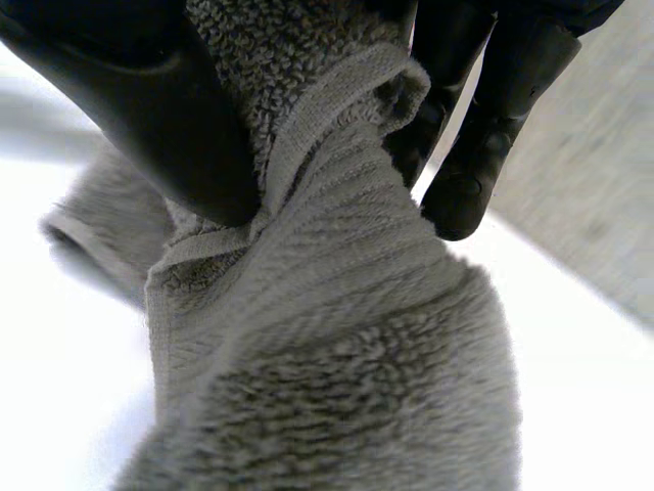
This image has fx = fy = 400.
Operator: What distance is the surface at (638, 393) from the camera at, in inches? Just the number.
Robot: 16.5
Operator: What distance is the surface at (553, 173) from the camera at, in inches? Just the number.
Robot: 23.6
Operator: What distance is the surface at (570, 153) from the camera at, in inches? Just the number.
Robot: 22.9
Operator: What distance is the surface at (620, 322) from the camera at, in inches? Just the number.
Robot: 21.0
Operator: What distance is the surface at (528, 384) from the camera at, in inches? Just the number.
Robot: 14.3
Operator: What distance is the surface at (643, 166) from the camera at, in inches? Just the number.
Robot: 20.8
